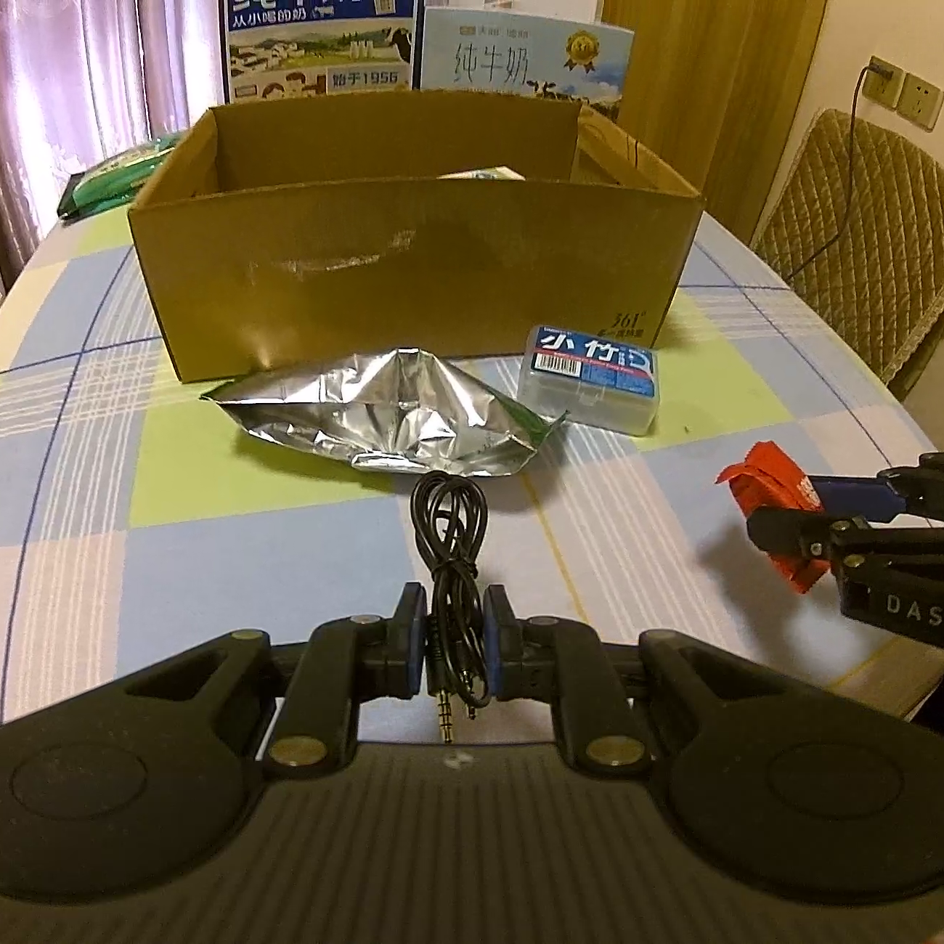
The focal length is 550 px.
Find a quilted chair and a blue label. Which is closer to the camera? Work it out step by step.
Quilted chair: pixel (876, 240), depth ≈ 66.9 cm
Blue label: pixel (590, 378), depth ≈ 31.0 cm
Depths: 31.0 < 66.9
Answer: blue label
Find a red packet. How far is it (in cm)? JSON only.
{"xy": [767, 487], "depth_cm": 20.0}
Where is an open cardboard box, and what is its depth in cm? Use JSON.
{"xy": [419, 247], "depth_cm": 28.4}
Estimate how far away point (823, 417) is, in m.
0.361
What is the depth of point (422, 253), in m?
0.288
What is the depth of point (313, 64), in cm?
47.2
